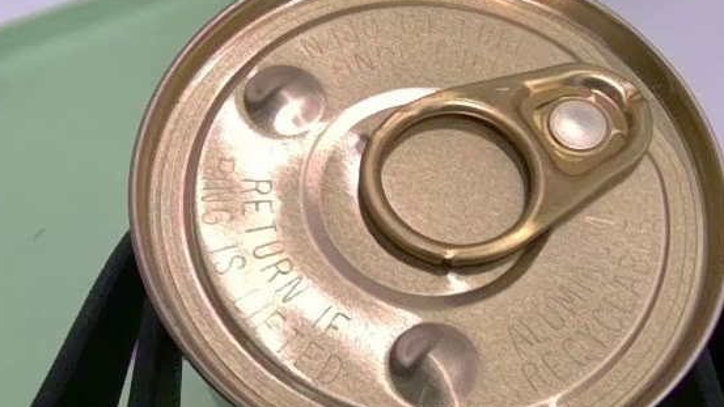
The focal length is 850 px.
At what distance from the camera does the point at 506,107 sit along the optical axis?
0.327ft

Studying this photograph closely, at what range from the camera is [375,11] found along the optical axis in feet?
0.357

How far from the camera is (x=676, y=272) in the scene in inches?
3.72

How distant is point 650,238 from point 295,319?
0.041 meters

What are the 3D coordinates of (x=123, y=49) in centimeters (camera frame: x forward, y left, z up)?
(33.5, 9.4, 6.0)

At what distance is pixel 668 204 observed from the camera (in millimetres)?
99

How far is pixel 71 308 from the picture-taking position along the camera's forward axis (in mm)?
251

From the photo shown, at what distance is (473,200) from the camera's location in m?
0.096

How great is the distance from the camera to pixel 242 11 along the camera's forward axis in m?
0.106

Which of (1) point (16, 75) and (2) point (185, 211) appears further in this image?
(1) point (16, 75)

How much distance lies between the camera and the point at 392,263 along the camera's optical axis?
0.305ft

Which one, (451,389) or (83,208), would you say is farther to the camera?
(83,208)

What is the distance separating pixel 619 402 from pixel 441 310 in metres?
0.020

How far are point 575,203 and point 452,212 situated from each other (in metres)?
0.014

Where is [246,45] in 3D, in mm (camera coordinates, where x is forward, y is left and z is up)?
(105, 14, 19)

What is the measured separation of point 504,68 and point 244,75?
3.2 centimetres
